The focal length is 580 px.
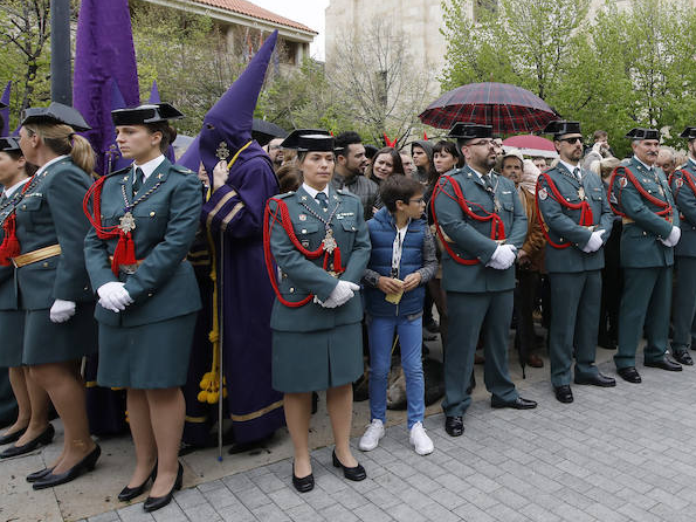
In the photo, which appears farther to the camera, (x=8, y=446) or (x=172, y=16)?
(x=172, y=16)

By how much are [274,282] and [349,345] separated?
0.61 metres

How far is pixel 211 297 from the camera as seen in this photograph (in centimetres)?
424

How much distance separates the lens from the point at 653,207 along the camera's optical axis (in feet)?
17.8

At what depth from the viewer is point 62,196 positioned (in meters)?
3.75

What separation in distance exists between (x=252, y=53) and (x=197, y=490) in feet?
85.9

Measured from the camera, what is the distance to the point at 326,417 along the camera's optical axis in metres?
4.97

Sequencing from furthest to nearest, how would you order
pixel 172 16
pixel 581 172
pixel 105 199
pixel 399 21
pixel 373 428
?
pixel 399 21
pixel 172 16
pixel 581 172
pixel 373 428
pixel 105 199

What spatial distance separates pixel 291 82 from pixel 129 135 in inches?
960

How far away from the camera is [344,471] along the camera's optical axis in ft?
12.8

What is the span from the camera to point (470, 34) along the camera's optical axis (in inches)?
782

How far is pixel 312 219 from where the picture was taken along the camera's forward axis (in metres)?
3.65

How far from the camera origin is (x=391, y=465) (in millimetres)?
4015

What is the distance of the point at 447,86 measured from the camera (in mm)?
20241

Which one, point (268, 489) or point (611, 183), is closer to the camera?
point (268, 489)

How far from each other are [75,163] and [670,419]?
478cm

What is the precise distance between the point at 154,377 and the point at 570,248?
11.5 feet

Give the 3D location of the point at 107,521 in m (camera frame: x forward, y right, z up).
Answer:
(3.50, -1.32, -1.44)

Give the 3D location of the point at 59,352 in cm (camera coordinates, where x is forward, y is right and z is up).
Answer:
(386, -176, -56)

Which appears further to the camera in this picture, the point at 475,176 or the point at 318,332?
the point at 475,176

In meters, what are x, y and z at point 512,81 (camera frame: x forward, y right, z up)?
(17.68, 5.18, 5.64)

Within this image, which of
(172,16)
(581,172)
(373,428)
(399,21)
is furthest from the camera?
(399,21)

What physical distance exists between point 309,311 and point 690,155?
508cm
